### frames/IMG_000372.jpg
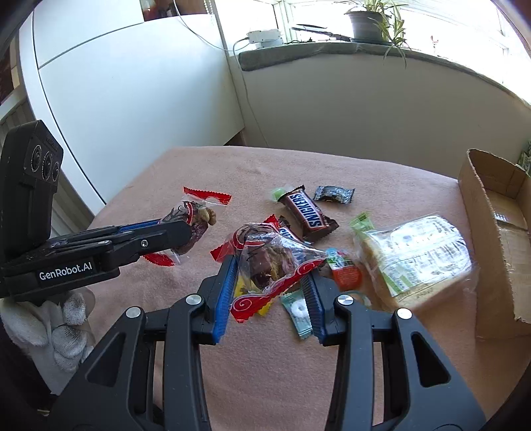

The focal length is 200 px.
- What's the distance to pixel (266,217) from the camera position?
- around 0.255 meters
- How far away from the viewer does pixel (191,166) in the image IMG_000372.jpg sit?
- around 0.393 meters
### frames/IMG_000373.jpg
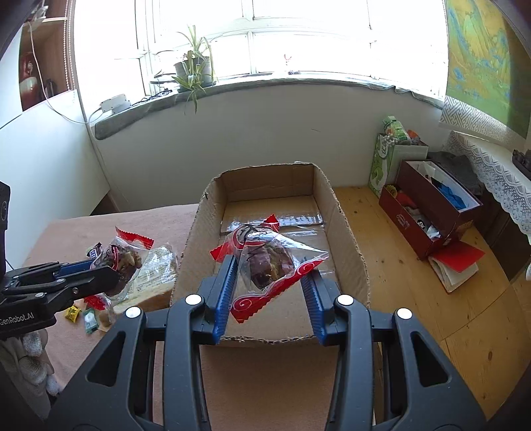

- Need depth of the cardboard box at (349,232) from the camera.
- around 0.199 meters
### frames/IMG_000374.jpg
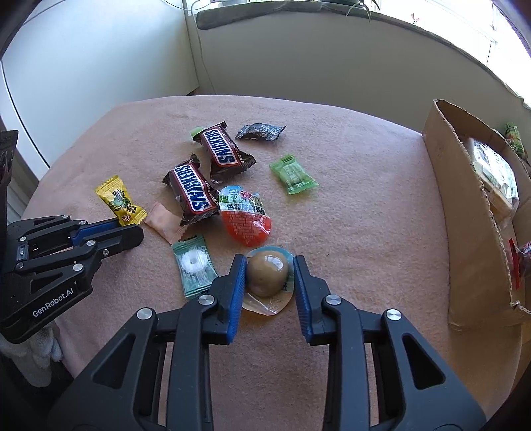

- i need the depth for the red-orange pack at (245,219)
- around 0.134 meters
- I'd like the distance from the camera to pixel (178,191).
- around 0.152 meters
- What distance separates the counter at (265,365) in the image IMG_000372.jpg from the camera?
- around 0.132 meters
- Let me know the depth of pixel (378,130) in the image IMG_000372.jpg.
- around 0.563 meters
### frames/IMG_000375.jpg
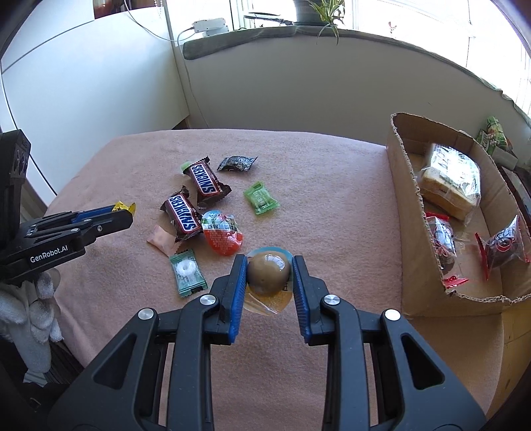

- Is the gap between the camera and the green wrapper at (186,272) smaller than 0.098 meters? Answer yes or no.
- no
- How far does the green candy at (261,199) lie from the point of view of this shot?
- around 0.215 meters
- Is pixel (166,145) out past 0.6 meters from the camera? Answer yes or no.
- no
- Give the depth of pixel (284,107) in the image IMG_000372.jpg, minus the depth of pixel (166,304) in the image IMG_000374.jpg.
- 0.556 meters
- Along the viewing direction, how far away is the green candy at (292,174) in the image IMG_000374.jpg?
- around 0.167 meters
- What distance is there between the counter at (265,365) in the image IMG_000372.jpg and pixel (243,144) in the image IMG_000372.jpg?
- around 0.861 meters
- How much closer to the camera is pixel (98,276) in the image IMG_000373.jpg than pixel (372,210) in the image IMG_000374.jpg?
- 0.043 meters
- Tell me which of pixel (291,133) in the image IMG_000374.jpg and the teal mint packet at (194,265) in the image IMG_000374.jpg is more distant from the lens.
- pixel (291,133) in the image IMG_000374.jpg
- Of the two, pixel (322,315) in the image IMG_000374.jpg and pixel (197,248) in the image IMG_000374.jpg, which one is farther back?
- pixel (197,248) in the image IMG_000374.jpg
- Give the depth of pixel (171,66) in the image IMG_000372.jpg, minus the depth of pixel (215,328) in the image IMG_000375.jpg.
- 0.370 meters
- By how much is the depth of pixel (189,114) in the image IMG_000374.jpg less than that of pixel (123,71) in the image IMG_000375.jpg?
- 0.139 meters
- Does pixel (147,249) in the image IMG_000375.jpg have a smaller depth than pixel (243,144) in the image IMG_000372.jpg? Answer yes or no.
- yes
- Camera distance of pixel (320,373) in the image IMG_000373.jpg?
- around 0.141 meters
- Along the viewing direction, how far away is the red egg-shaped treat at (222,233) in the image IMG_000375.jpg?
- around 0.179 meters
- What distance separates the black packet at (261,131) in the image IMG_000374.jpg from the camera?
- around 0.202 meters
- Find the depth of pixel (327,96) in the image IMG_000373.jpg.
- around 0.590 meters
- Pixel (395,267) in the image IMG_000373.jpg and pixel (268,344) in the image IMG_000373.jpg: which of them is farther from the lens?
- pixel (395,267) in the image IMG_000373.jpg
